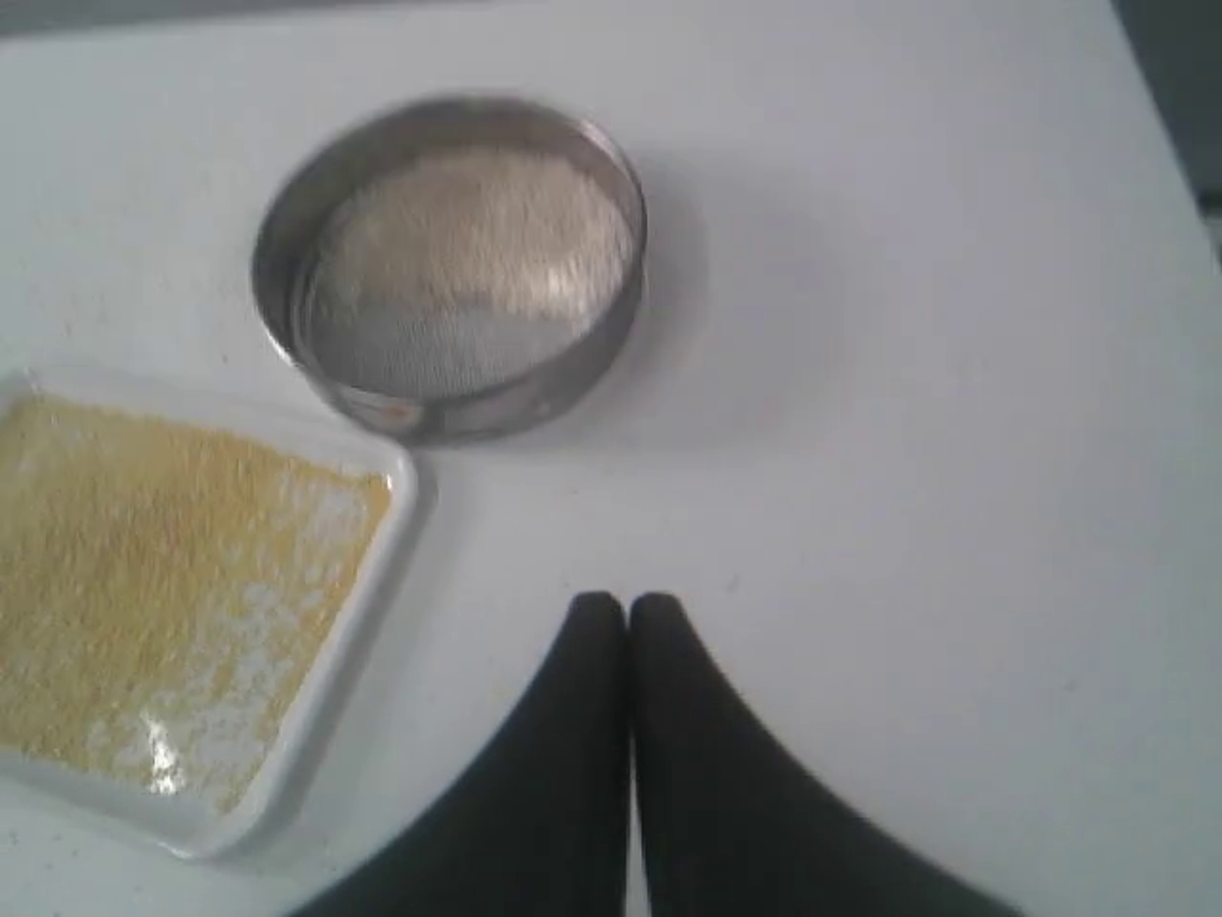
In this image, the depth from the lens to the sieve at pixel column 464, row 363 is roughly 505 mm.
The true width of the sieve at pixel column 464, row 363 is 210 mm.
